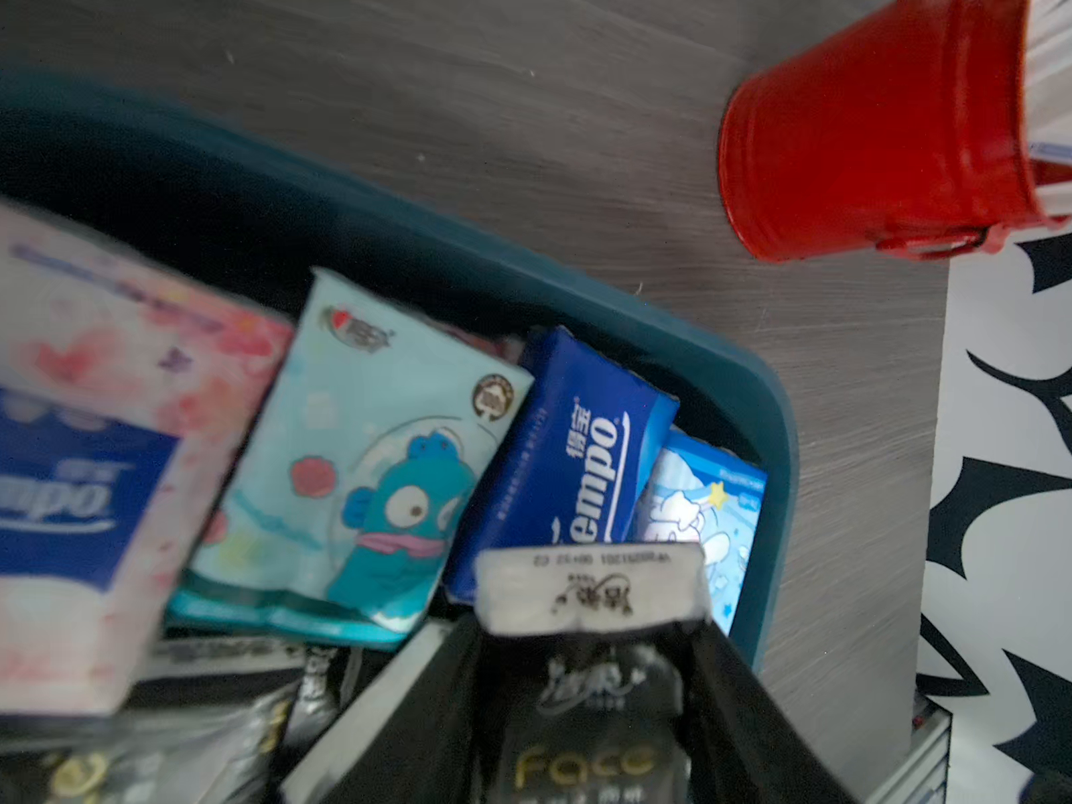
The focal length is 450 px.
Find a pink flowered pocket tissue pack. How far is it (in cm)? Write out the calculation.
Position in the image: (98, 372)
Opposite edges: (106, 244), (106, 711)
Span in pixels = 711 - 244 = 467 px
Actual span ≈ 7.7 cm
Distance from the camera = focal length * actual span / span in pixels = 450 * 7.7 / 467 = 7.4 cm
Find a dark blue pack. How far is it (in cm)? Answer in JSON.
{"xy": [558, 492], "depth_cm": 12.3}
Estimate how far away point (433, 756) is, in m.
0.063
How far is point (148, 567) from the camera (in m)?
0.082
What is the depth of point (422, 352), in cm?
10.2
